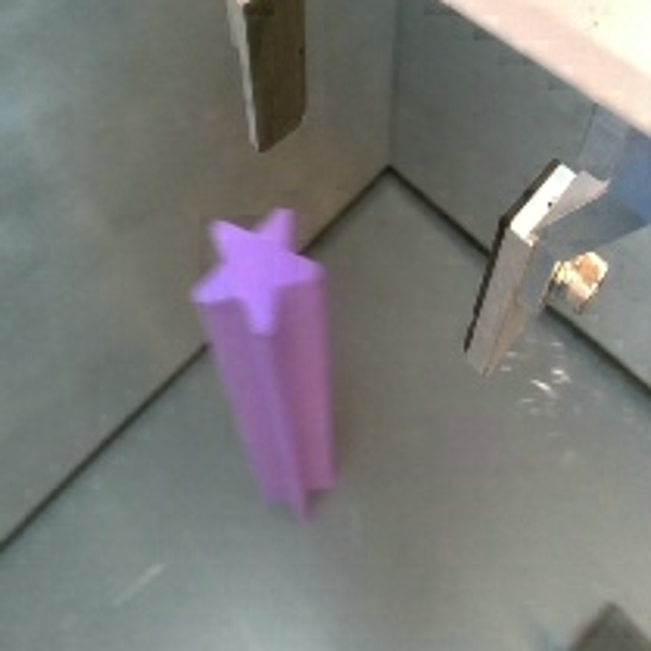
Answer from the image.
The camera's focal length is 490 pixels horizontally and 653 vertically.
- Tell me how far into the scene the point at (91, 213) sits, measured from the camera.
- 29.4 cm.
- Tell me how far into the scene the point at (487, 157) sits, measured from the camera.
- 35.6 cm.
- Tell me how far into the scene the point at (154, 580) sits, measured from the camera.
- 27.5 cm.
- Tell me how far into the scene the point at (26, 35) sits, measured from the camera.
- 27.2 cm.
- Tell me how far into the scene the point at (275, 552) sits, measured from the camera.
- 27.9 cm.
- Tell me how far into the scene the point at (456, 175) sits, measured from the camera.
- 37.0 cm.
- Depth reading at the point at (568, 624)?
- 25.5 cm.
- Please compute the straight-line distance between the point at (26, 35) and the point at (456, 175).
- 28.6 cm.
